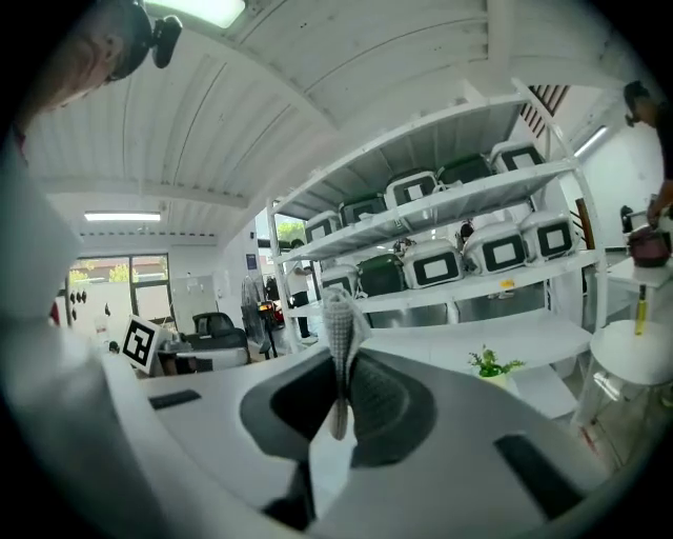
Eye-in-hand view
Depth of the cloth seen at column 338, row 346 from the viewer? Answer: It's 3.5 inches away.
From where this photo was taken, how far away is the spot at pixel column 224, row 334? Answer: 35.5 inches from the camera.
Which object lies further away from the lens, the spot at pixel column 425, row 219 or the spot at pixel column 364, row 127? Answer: The spot at pixel column 364, row 127.
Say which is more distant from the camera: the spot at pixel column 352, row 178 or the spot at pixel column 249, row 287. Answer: the spot at pixel column 249, row 287
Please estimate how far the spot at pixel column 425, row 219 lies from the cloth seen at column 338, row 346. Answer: That's roughly 41.8 inches.
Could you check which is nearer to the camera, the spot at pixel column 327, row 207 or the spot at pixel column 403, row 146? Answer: The closer one is the spot at pixel column 403, row 146.
